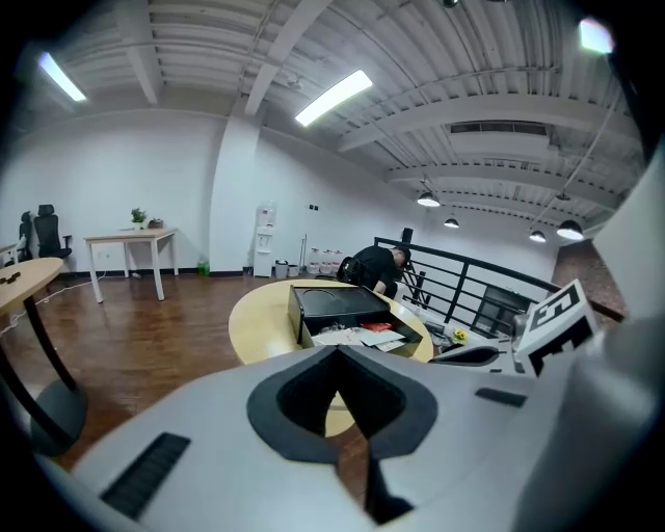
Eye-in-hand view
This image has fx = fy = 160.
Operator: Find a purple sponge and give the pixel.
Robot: I can't spot any purple sponge.
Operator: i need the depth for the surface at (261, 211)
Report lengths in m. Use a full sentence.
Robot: The distance between the camera and the surface at (261, 211) comes out to 2.63 meters.
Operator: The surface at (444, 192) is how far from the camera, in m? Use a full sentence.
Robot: The range from the camera to the surface at (444, 192) is 4.56 meters.
